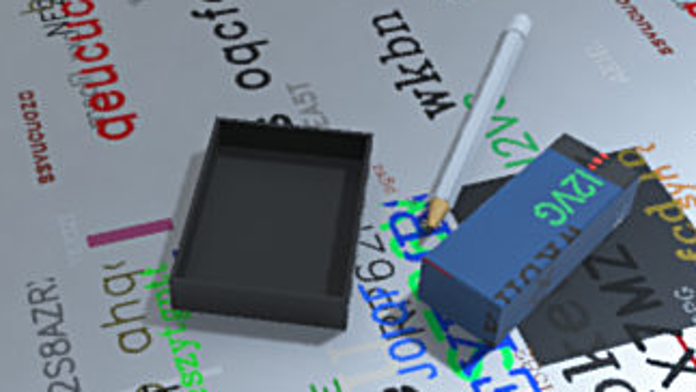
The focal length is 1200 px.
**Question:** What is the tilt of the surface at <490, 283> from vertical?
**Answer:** ~89 deg.

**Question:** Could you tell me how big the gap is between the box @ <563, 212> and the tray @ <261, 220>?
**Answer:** ~2 centimetres.

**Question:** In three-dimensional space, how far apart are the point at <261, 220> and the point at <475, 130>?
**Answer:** ~8 centimetres.

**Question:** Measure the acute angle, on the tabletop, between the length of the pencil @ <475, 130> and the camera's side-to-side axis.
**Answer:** ~70 deg.

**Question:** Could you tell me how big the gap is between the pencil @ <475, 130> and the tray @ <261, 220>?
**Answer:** ~2 centimetres.

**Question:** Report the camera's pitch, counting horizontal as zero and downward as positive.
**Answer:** ~45 deg.

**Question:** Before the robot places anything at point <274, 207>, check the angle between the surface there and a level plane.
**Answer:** ~0 deg.

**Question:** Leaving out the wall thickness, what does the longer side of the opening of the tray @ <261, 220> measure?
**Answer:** ~7 centimetres.

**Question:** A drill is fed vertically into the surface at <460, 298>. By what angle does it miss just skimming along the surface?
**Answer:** ~1 deg.

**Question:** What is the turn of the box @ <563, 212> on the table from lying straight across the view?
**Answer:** ~49 deg.

